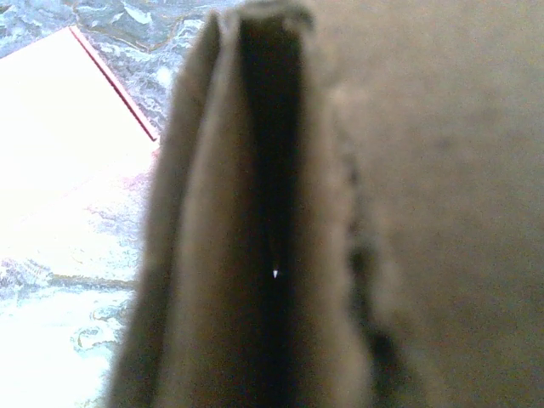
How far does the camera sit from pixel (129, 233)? 32.3 cm
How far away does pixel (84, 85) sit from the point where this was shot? 29.7 cm
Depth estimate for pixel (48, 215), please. 30.8 cm
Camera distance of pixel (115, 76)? 33.0 cm
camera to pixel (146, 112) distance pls 33.4 cm
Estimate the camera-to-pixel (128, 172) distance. 32.6 cm
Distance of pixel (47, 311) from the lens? 30.3 cm
